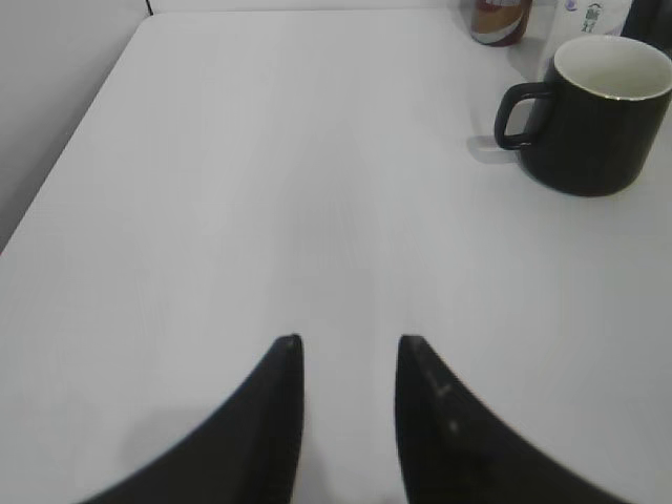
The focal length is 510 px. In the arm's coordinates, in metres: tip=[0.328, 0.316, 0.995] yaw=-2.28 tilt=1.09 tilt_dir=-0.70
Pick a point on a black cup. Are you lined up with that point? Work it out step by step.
Black cup: pixel (593, 116)
Spot straight below the gripper: below the image
Offset right in the image ≈ 0.160 m
Offset up in the image ≈ 0.227 m
Image right, in the arm's axes = (cos(yaw), sin(yaw)) = (cos(-2.28), sin(-2.28)) = (-0.651, -0.759)
Image up, in the arm's axes = (-sin(yaw), cos(yaw)) = (0.759, -0.651)
Move = offset right × image right + offset up × image up = 0.160 × (-0.651, -0.759) + 0.227 × (0.759, -0.651) = (0.068, -0.269) m
Goal = tip + move = (0.328, 0.316) + (0.068, -0.269) = (0.396, 0.047) m
Distance to move = √(0.068² + (-0.269)²) = 0.277 m
Lined up (within 0.02 m)? 0.277 ≥ 0.02, so no
